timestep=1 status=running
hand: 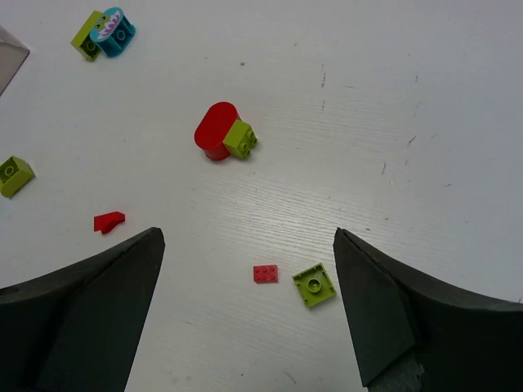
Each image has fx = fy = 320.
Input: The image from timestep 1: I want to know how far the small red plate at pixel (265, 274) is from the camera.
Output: Close to 12.8 in.
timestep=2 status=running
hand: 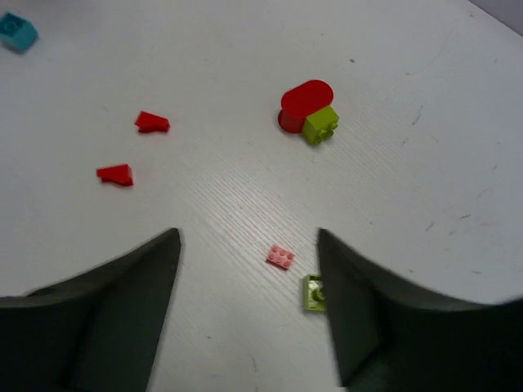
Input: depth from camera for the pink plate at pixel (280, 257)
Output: The pink plate at pixel (280, 257) sits about 12.4 in away.
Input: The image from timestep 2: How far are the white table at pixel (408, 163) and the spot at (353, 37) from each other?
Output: That's roughly 7.6 in.
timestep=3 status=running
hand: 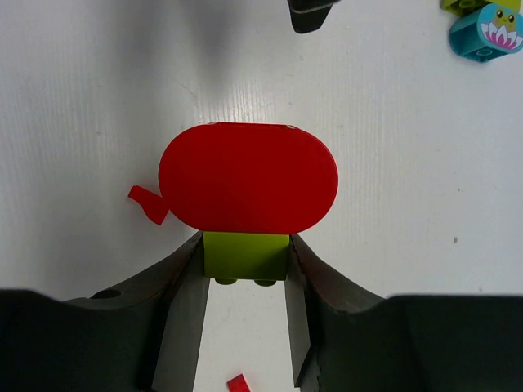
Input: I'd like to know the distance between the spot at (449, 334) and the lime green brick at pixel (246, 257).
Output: About 3.8 in apart.
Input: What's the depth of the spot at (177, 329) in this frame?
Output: Approximately 3.3 in.
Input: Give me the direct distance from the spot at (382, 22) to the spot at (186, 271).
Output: roughly 12.3 in
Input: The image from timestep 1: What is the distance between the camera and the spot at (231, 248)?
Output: Roughly 13.8 in.
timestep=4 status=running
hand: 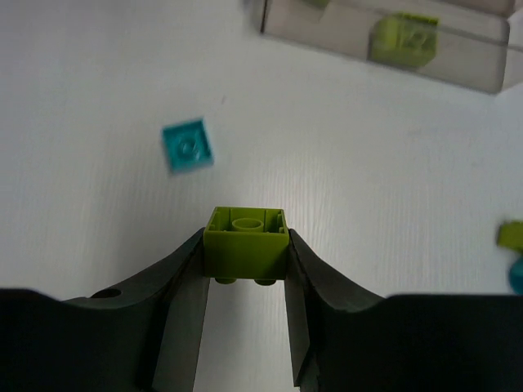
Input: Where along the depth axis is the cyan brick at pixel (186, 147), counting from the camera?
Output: 9.4 in or so.
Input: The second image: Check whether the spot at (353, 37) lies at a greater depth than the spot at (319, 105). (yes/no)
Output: Yes.
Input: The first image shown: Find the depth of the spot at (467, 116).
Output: Roughly 13.4 in.
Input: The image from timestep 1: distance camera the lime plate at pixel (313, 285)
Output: It's 12.2 in away.
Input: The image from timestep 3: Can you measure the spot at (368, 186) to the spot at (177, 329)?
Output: My estimate is 10.5 in.
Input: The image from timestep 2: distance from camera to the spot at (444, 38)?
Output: I'd estimate 17.2 in.
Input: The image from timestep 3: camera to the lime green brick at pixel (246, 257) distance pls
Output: Looks like 4.9 in.
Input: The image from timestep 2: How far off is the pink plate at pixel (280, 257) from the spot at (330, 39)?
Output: Estimated: 11.8 in.
